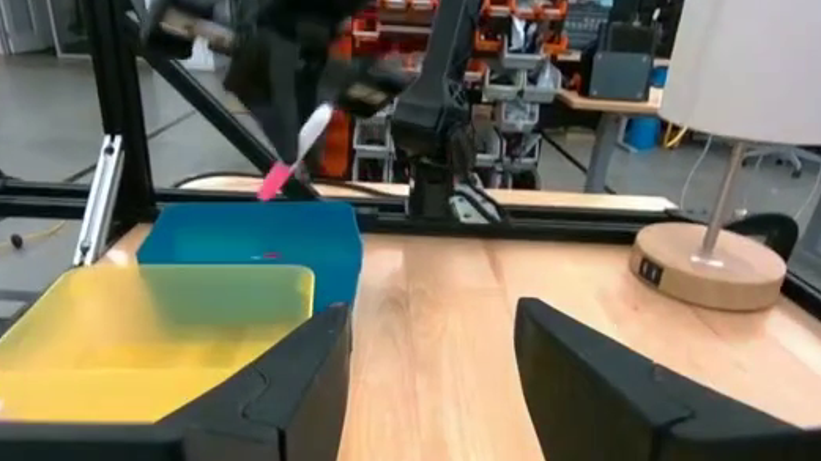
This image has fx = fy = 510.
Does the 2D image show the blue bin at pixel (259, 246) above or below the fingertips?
Above.
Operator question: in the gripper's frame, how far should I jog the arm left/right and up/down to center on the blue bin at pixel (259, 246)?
Left 13.2 centimeters, then down 13.8 centimeters.
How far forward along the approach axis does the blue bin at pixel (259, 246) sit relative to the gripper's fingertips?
37.8 centimeters.
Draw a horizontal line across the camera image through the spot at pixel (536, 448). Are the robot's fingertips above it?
Yes.
